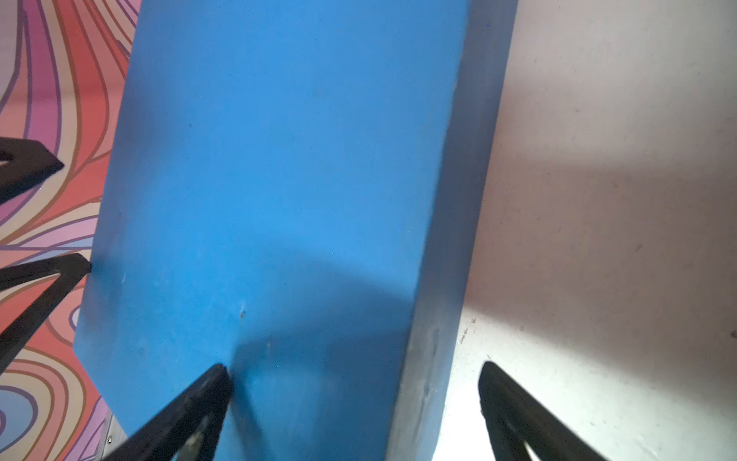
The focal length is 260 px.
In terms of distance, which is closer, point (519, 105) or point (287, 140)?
point (287, 140)

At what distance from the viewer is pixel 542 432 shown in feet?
0.210

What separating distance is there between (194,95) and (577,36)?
0.225 m

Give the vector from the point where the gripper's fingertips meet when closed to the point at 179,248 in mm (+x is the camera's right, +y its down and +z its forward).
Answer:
(-87, -42, 29)

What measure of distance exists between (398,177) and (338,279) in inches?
1.27

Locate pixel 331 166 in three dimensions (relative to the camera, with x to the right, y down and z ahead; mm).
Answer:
(-8, -18, 79)

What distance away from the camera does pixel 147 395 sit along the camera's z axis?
127 mm

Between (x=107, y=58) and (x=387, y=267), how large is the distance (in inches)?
17.94

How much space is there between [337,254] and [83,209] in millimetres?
437

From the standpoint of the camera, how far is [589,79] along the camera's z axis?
151mm

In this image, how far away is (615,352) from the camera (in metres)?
0.131

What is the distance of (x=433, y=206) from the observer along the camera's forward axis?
0.064 meters

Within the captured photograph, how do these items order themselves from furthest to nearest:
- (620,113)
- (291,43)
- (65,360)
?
(65,360) → (620,113) → (291,43)

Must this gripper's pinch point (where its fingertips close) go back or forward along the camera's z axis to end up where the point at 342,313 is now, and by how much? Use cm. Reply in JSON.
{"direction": "back", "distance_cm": 2.0}

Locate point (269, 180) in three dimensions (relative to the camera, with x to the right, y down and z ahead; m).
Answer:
(-0.032, -0.017, 0.093)

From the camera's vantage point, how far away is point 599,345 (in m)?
0.135

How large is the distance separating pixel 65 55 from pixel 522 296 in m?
0.507

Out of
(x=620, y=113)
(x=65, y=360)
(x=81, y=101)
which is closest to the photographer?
(x=620, y=113)

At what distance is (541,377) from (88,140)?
51.1 centimetres

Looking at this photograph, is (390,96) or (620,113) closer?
(390,96)

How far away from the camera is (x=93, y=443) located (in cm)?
39.8

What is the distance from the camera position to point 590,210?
0.469 ft

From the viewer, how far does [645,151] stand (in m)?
0.135

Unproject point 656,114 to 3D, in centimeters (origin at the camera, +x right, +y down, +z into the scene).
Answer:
(15.7, -5.6, 13.5)

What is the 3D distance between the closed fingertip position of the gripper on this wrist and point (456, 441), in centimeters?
11.5

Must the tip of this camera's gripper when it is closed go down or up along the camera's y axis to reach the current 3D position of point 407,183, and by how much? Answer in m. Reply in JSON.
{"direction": "up", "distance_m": 0.062}

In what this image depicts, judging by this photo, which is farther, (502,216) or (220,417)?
(502,216)
